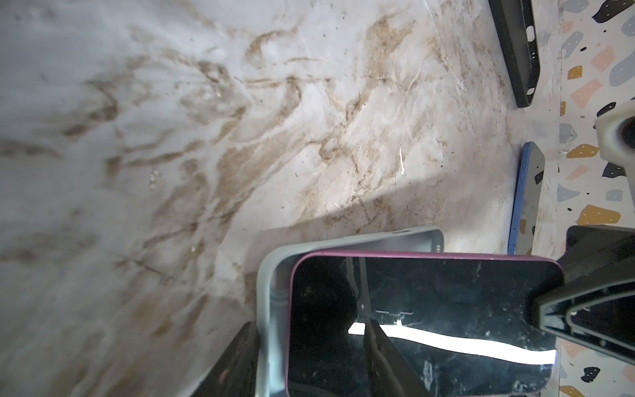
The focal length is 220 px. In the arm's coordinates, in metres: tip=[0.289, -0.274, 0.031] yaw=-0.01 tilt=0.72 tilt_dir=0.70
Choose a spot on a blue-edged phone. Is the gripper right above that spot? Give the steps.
Blue-edged phone: at (532, 161)
Spot straight below the gripper: (307, 334)
Offset right in the image ≈ 0.357 m
Offset up in the image ≈ 0.105 m
Image right, in the arm's axes = (cos(yaw), sin(yaw)) = (cos(-0.01), sin(-0.01)) = (1.000, -0.010)
Image up, in the arm's axes = (-sin(yaw), cos(yaw)) = (0.010, 1.000)
Move = offset right × image right + offset up × image up = 0.357 × (1.000, -0.010) + 0.105 × (0.010, 1.000) = (0.358, 0.101) m
New position = tip + move = (0.289, -0.274) + (0.358, 0.101) = (0.647, -0.173) m
Length of the move = √(0.358² + 0.101²) = 0.372 m
Lined up (within 0.02 m)? 0.372 ≥ 0.02, so no
